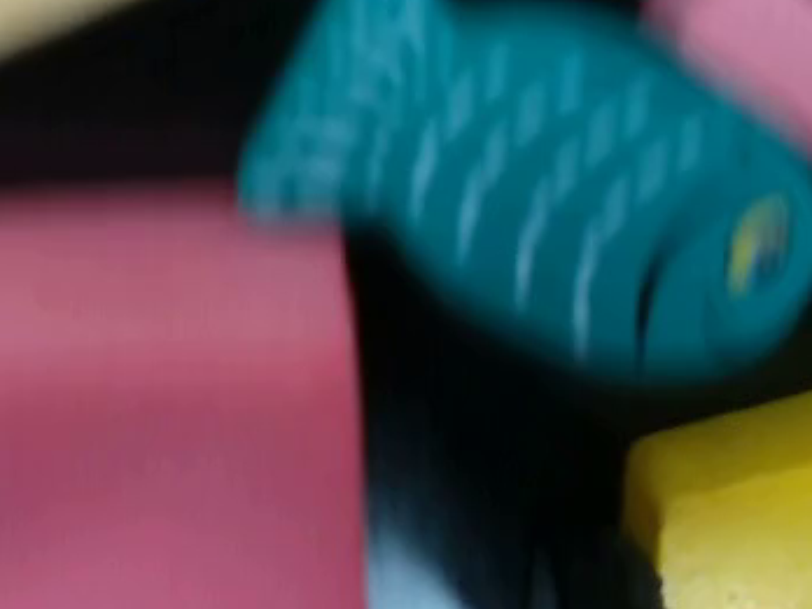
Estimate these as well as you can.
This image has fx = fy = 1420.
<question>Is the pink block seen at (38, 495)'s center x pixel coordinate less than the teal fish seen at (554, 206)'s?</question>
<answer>yes</answer>
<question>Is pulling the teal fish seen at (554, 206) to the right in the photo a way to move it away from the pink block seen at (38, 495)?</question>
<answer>yes</answer>
